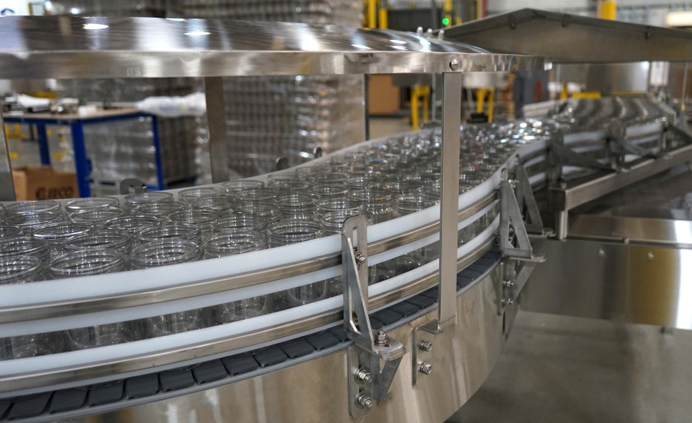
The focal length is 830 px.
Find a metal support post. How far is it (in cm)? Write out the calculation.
Pixel: (449, 195)
Endpoints: (444, 324), (451, 64)
Size in pixels = sqrt((451 - 444)^2 + (324 - 64)^2) = 260 px
Real size: about 38.7 cm
Distance = focal length * real size / size in pixels = 830 * 38.7 / 260 = 123.5 cm
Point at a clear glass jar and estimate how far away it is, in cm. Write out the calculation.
Pixel: (294, 237)
Endpoints: (293, 219), (301, 304)
Size in pixels = sqrt((301 - 293)^2 + (304 - 219)^2) = 85 px
Real size: about 13.6 cm
Distance = focal length * real size / size in pixels = 830 * 13.6 / 85 = 132.8 cm
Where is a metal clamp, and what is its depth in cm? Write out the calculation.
Pixel: (361, 328)
Endpoints: (350, 218), (369, 410)
Size in pixels = sqrt((369 - 350)^2 + (410 - 218)^2) = 193 px
Real size: about 28.5 cm
Distance = focal length * real size / size in pixels = 830 * 28.5 / 193 = 122.6 cm
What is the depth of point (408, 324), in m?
1.305
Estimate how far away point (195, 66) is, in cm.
97.3
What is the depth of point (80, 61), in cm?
92.0
